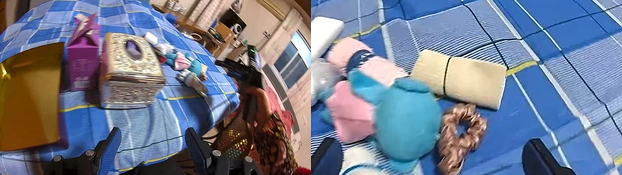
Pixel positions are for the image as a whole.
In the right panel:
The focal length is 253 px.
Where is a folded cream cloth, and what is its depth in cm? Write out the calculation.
Pixel: (461, 79)
Edges: (413, 67), (504, 88)
Size in pixels = sqrt((504 - 413)**2 + (88 - 67)**2) = 93 px
Real size ~ 10.1 cm
Distance = focal length * real size / size in pixels = 253 * 10.1 / 93 = 27.5 cm
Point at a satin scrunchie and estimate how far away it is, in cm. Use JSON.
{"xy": [463, 136], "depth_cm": 22.5}
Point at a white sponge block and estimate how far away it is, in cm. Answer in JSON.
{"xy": [315, 38], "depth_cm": 35.5}
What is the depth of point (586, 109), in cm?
23.2
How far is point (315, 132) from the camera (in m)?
0.276
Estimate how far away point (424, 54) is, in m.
0.284
